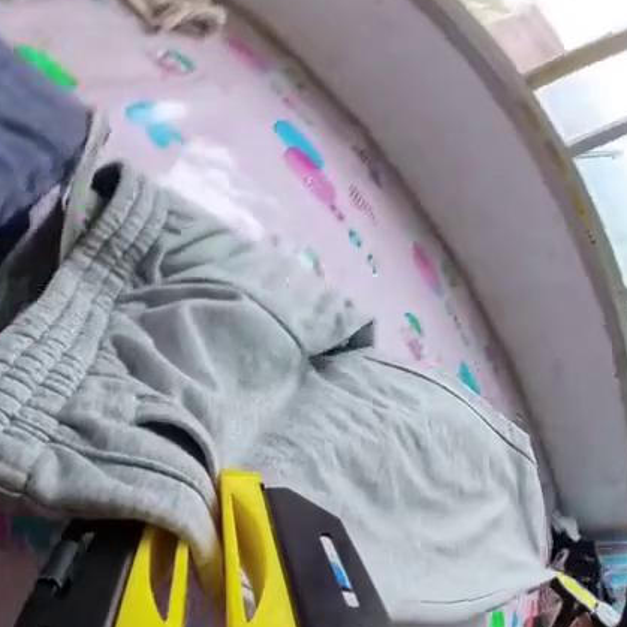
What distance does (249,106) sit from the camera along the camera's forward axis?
28.16 inches

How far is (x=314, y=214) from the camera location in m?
0.672

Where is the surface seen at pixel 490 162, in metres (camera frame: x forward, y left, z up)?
(1.053, -0.448, 0.400)

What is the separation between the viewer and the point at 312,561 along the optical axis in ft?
0.266

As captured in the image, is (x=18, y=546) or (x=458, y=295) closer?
(x=18, y=546)

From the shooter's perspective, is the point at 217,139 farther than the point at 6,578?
Yes

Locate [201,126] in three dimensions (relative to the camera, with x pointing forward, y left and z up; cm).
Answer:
(56.4, 13.3, 26.4)

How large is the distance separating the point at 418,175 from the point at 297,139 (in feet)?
1.597

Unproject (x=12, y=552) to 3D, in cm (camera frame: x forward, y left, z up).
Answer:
(16.7, 17.0, -12.7)

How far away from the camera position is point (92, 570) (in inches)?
2.54

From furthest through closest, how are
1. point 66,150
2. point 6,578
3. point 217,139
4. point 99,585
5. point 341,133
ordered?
point 341,133 > point 217,139 > point 66,150 > point 6,578 > point 99,585

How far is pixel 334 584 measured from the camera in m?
0.076

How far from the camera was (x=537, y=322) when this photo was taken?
1220 mm

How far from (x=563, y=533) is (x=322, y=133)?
1.466 m

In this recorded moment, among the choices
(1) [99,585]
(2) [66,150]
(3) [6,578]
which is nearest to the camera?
(1) [99,585]

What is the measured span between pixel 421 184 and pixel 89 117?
40.79 inches

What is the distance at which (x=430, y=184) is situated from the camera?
3.805 feet

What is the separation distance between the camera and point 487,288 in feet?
4.096

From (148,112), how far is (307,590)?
21.93 inches

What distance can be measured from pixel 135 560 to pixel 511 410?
1.301 meters

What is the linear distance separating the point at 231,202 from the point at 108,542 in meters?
0.479

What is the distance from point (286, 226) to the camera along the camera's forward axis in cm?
58.4

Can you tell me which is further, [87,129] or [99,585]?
[87,129]
